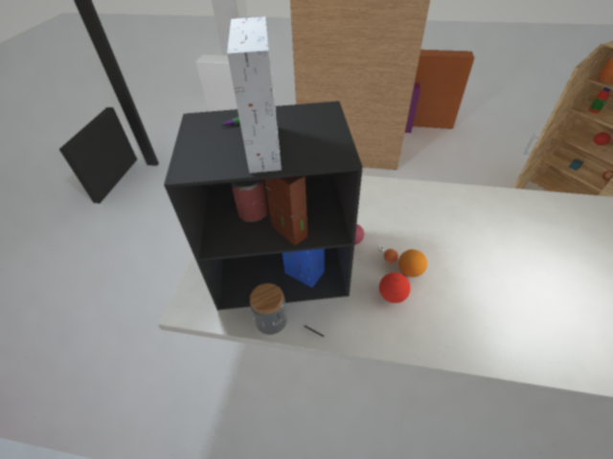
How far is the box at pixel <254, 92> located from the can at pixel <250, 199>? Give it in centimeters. 30.6 cm
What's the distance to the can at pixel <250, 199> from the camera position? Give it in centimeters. 80.2 cm
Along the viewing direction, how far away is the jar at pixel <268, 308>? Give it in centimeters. 81.4 cm
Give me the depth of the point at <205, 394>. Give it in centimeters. 139.5 cm
